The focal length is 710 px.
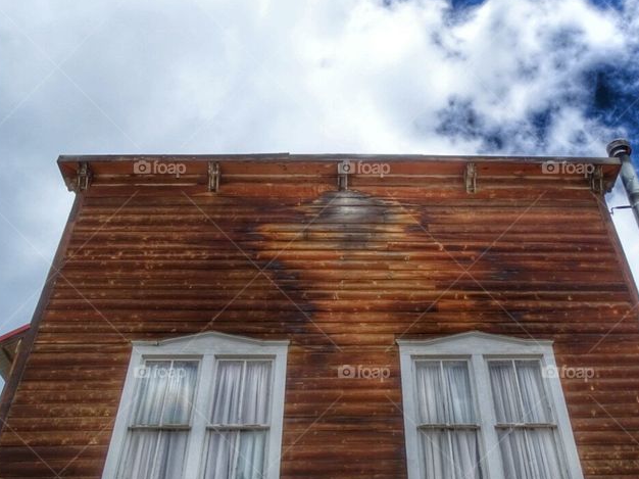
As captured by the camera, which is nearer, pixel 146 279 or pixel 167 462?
pixel 167 462

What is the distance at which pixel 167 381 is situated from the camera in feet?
31.2

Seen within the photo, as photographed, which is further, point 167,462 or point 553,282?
point 553,282

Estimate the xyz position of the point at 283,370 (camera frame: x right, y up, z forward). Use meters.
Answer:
(-0.48, -1.74, 9.44)

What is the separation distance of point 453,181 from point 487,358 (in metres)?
3.49

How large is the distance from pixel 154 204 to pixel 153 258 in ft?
3.93

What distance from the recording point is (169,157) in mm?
11946

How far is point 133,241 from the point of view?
11.2 meters

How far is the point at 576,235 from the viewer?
1114cm

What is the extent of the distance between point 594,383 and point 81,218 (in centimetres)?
816

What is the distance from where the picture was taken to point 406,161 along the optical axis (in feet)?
38.9

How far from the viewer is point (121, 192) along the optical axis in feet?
39.1

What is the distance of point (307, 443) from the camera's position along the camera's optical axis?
8705mm

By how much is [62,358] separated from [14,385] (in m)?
0.66

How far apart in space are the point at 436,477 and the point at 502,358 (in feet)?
6.63

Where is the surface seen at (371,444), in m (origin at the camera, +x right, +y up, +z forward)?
(0.63, -2.51, 8.68)

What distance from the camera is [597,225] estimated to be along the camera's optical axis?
1130 centimetres

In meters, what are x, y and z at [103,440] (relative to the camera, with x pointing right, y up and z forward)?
(-2.65, -2.47, 8.82)

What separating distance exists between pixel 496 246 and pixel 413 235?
1.31 meters

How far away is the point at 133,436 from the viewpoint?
891cm

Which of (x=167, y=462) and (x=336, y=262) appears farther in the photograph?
(x=336, y=262)
